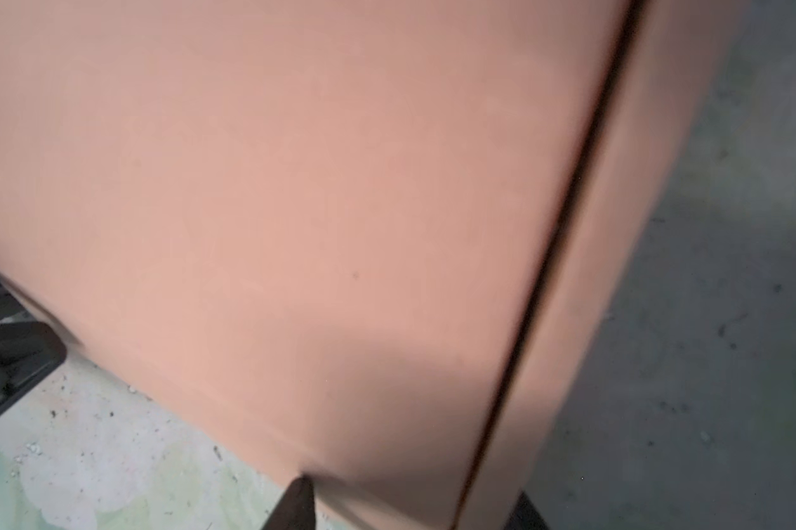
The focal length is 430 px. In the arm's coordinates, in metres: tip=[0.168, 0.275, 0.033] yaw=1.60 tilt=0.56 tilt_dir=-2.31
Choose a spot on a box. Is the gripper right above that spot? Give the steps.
Box: at (270, 116)
Spot straight below the gripper: (391, 496)
Gap right in the image ≈ 0.000 m
Gap up in the image ≈ 0.069 m
Image right, in the arm's axes = (cos(yaw), sin(yaw)) = (cos(1.60), sin(1.60)) = (-0.029, 1.000)
Image up, in the arm's axes = (-sin(yaw), cos(yaw)) = (-1.000, -0.029)
Move = gap right × image right + gap up × image up = 0.000 × (-0.029, 1.000) + 0.069 × (-1.000, -0.029) = (-0.069, -0.002) m
Target = tip + move = (0.168, 0.275) + (-0.069, -0.002) = (0.099, 0.273) m
Distance to move = √((-0.069)² + (-0.002)²) = 0.069 m
Lined up (within 0.02 m)? 0.069 ≥ 0.02, so no
